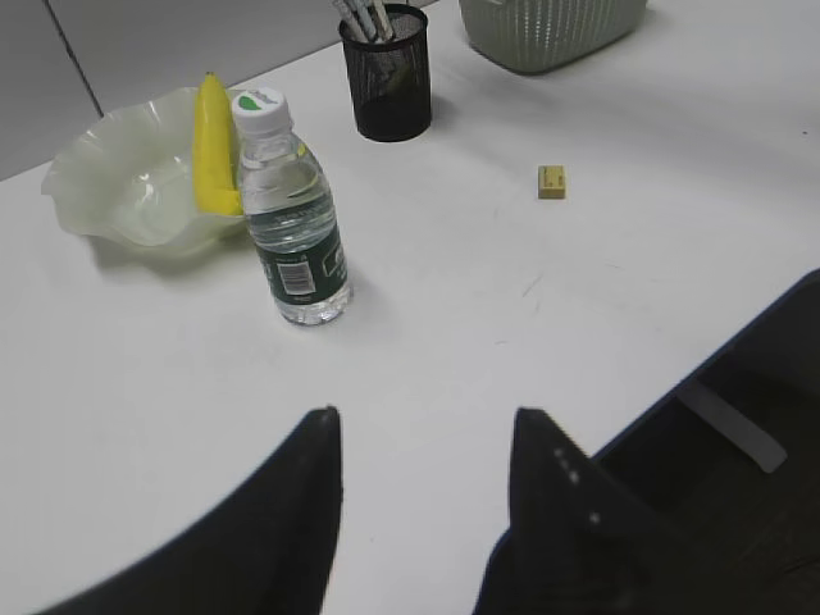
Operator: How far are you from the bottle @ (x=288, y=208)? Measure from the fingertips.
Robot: 11.5 inches.
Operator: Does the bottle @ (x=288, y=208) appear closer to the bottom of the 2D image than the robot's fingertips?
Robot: No.
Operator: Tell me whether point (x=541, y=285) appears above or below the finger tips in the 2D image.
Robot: Above.
